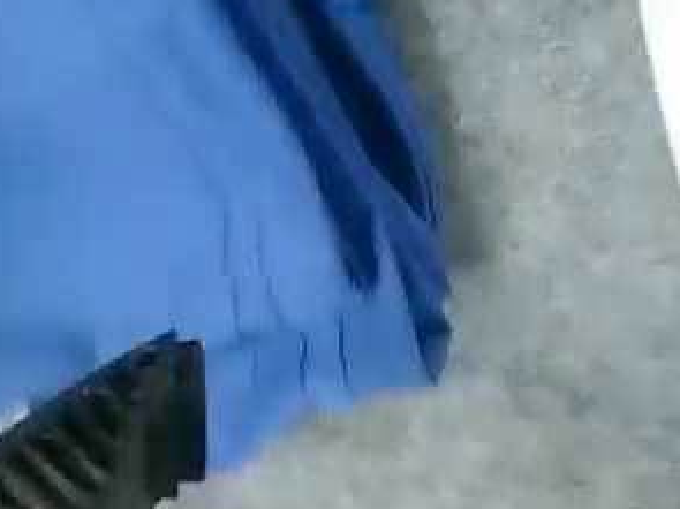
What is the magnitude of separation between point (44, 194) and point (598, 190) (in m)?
0.10

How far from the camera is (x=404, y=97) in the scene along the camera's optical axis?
0.557 feet

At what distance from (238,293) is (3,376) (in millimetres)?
47

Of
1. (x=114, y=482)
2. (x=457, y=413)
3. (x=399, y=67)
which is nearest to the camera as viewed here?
(x=114, y=482)

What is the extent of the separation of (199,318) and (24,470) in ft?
0.28

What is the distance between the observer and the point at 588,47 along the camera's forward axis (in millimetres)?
171

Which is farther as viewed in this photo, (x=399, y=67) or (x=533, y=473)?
(x=533, y=473)

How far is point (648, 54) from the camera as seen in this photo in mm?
171

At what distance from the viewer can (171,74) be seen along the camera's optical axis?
0.17 m

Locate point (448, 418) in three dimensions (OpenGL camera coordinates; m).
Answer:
(0.020, -0.030, -0.196)

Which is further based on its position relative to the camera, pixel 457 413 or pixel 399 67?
pixel 457 413

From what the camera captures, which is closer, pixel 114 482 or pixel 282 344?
pixel 114 482

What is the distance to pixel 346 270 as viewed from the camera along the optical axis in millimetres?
174

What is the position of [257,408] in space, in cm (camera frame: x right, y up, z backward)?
(-1.5, -2.9, -19.4)

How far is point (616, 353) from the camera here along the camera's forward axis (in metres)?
0.19

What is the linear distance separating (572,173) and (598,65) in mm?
18

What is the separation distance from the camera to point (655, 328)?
0.19 metres

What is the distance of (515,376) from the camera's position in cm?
19.2

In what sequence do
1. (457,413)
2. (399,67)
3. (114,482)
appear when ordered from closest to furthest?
1. (114,482)
2. (399,67)
3. (457,413)

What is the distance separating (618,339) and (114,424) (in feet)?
0.34

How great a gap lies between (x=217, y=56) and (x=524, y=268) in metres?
0.07

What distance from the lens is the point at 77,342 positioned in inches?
7.39

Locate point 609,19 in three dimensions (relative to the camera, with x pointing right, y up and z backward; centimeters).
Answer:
(4.3, 3.7, -16.9)
